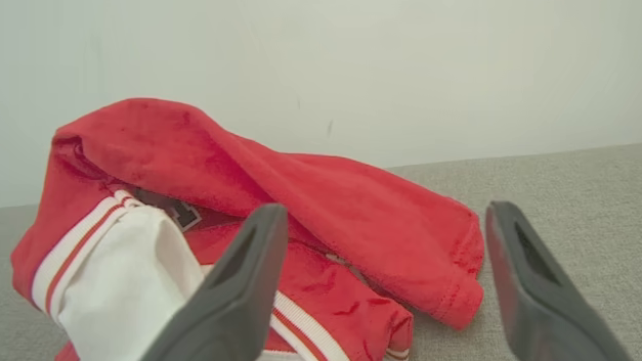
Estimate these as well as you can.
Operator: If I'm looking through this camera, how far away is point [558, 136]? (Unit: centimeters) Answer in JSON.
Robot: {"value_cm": 59.5}
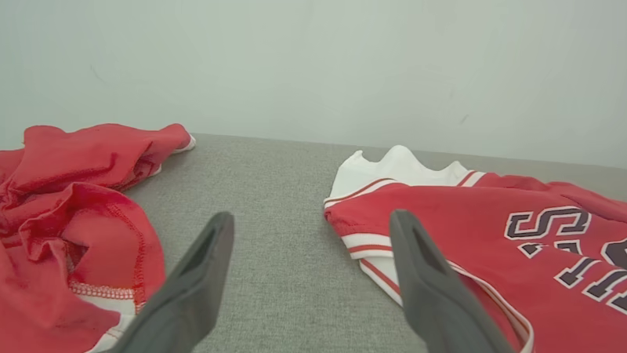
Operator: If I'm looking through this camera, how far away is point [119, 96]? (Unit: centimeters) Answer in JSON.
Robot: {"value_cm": 60.5}
